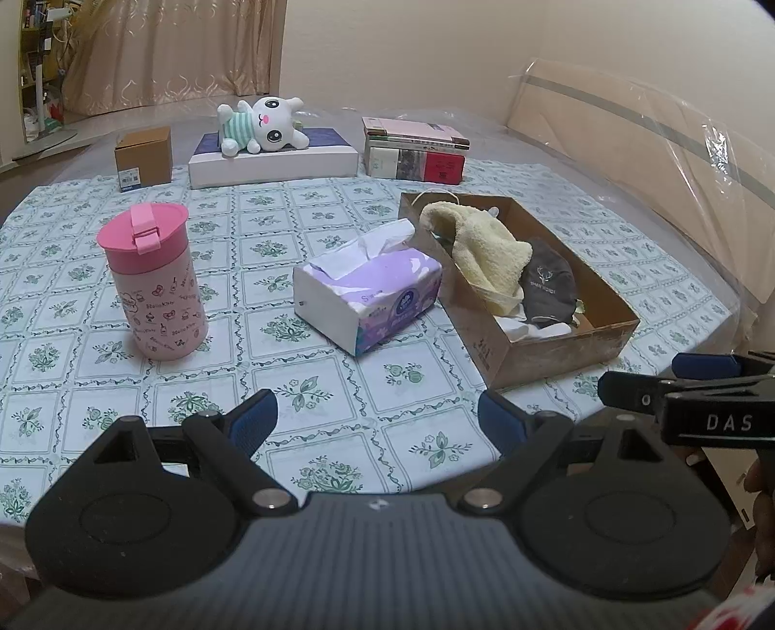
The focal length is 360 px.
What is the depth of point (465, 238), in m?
0.41
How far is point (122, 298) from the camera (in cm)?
28.1
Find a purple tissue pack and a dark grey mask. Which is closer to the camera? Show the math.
Purple tissue pack: pixel (373, 296), depth ~ 33.7 cm
Dark grey mask: pixel (548, 289), depth ~ 40.1 cm
Comparison: 33.7 < 40.1
Answer: purple tissue pack
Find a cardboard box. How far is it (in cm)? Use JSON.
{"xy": [504, 359], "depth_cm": 32.0}
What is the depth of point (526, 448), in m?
0.08
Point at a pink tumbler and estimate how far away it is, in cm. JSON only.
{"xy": [155, 286], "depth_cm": 27.9}
